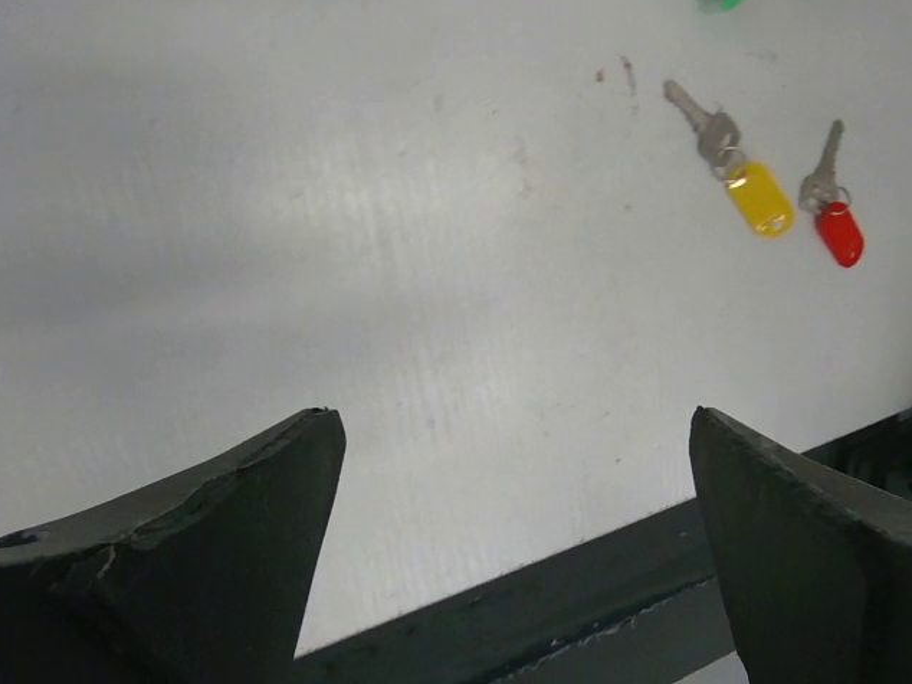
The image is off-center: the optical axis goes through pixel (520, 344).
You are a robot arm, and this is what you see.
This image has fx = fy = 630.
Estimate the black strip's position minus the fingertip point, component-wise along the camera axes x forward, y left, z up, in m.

[0.176, -0.062, -0.093]

